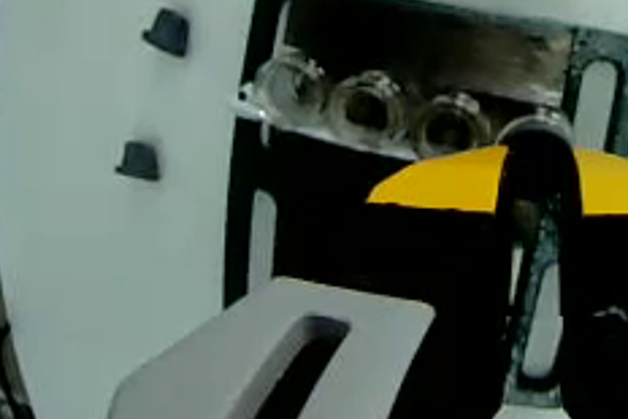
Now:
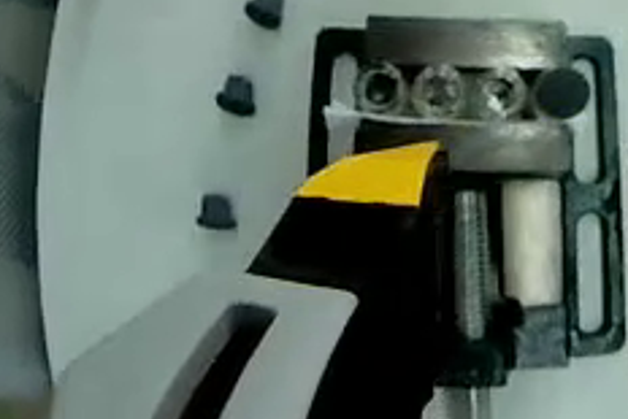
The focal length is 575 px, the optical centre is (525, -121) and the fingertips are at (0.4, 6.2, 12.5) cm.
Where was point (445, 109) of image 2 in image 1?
[370, 129]
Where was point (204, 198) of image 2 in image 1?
[126, 146]
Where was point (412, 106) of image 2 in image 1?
[328, 118]
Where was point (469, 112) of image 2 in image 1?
[407, 142]
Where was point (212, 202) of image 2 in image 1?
[134, 150]
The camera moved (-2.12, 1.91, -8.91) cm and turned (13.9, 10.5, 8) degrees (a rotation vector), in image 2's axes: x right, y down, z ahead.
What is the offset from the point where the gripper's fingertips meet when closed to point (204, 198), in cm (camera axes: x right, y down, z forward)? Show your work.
In image 1: (126, 146)
Lens distortion: too large to triangulate
Depth ≈ 19.4 cm
Right of the camera ≈ -14.0 cm
Down from the camera ≈ 13.9 cm
From the fingertips = (right, down, depth) - fingertips = (-14.0, 13.9, 19.4) - (0.4, 6.2, 12.5) = (-14.4, 7.7, 6.9) cm
Would the fingertips close on that exact spot? no
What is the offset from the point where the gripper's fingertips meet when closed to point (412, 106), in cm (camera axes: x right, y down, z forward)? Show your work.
In image 1: (328, 118)
Lens distortion: significant, but it mostly cancels in the depth
With the camera's turn undone = (328, 118) rotated by (-13.9, -10.5, -8) degrees = (213, 379)
Disparity in y = 379 - 106 = 273 px
Pixels from centre = 379 - (-121) = 500 px
Depth = (focal length * move down - pixels from centre * move ahead) / disparity = (575 * 1.91 - 500 * (-8.91)) / 273 = (1098.25 - (-4455)) / 273 = 5553.25 / 273 = 20.3 cm
Right of the camera ≈ -4.3 cm
Down from the camera ≈ 8.6 cm
From the fingertips = (right, down, depth) - fingertips = (-4.3, 8.6, 20.3) - (0.4, 6.2, 12.5) = (-4.7, 2.4, 7.8) cm
Would the fingertips close on that exact spot? no
